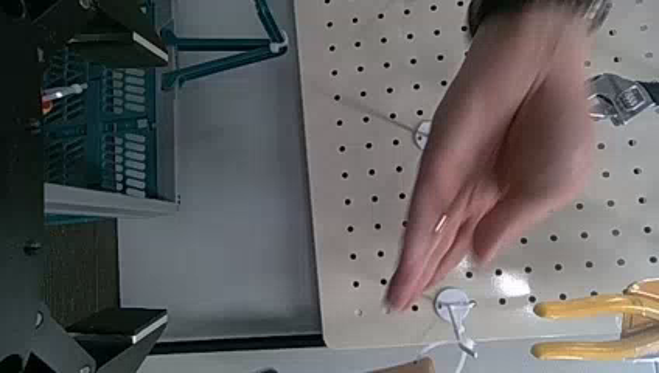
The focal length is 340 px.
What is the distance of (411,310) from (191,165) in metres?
0.306

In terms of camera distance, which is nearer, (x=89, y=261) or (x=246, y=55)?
(x=246, y=55)

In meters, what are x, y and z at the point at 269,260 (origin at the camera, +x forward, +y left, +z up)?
(0.396, 0.072, -0.084)

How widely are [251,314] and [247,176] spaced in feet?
0.537

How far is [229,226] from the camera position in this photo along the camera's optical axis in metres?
0.405

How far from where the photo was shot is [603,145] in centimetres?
33.6

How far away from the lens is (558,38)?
0.144m

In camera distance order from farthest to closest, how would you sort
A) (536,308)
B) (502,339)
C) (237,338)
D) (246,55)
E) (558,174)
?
(237,338) → (502,339) → (246,55) → (536,308) → (558,174)

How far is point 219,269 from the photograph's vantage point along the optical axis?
402 millimetres

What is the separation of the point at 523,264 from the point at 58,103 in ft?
1.610

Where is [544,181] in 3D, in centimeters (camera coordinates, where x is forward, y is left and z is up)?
(14.7, -9.4, 0.3)

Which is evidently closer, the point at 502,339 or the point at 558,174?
the point at 558,174

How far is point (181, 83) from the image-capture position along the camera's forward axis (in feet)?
1.052

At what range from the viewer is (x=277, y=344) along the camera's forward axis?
1.197 ft

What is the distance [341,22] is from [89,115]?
0.276m

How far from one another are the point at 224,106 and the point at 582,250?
424 millimetres

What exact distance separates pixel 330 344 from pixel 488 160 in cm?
26.8

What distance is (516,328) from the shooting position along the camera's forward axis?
33.2 centimetres

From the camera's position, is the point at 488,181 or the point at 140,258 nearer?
the point at 488,181

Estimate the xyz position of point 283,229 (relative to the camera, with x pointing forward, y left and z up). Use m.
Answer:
(0.397, 0.056, -0.048)

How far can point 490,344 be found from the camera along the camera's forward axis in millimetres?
361

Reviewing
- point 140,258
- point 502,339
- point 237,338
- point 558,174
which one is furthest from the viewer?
point 140,258

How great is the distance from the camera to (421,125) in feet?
1.168
